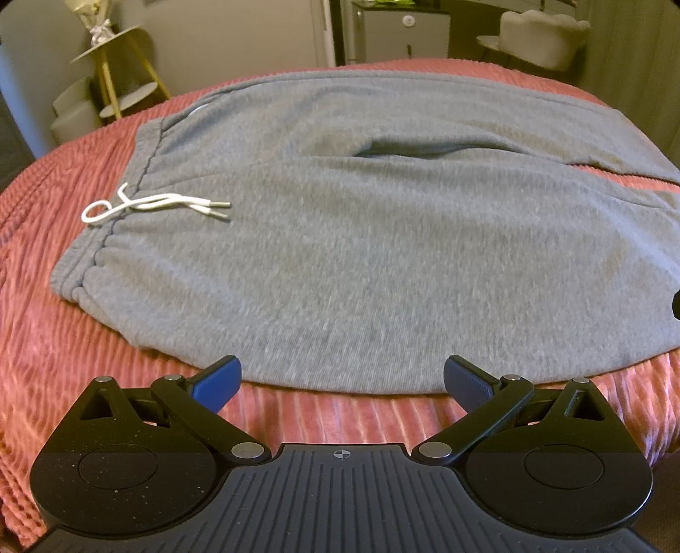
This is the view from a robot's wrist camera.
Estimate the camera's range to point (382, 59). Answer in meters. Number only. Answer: 1.281
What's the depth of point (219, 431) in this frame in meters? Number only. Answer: 0.069
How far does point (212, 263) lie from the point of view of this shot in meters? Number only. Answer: 0.270
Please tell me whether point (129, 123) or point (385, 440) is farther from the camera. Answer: point (129, 123)
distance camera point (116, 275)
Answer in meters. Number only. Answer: 0.267
